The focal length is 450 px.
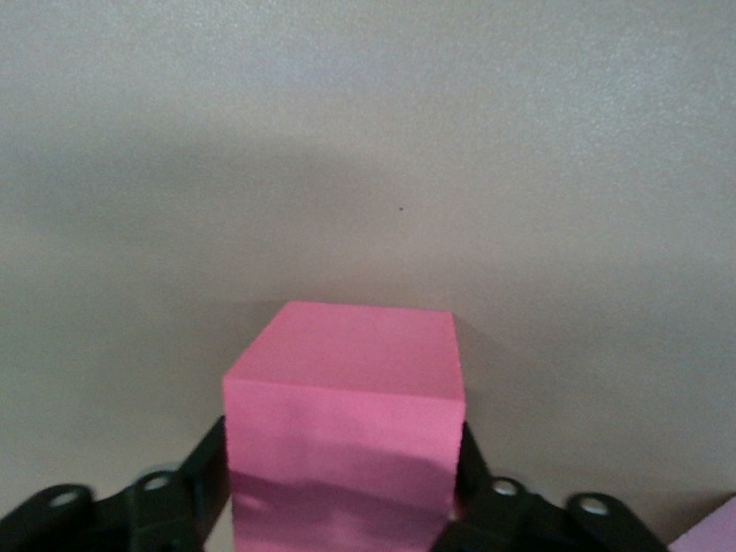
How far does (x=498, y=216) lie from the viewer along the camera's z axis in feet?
0.475

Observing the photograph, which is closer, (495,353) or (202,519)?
(202,519)

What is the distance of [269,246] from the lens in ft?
0.512

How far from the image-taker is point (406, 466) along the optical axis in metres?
0.108

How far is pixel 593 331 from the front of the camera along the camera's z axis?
15.3 cm

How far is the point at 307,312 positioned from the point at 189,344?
55 millimetres

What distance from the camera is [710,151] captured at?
133 millimetres

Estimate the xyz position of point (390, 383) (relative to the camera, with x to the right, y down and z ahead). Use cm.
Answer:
(0.5, 2.5, 10.8)

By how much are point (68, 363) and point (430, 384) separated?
0.156m

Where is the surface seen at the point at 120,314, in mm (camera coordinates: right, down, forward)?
(-97, 13, 170)

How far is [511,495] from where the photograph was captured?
10.7cm

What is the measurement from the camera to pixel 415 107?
137 millimetres

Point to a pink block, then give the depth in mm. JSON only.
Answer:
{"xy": [346, 427], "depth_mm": 106}

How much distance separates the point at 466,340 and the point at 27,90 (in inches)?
6.78

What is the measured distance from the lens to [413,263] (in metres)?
0.152

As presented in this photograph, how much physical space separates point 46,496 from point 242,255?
0.283 ft

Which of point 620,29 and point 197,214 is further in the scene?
point 197,214

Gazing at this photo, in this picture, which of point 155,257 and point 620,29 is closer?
point 620,29
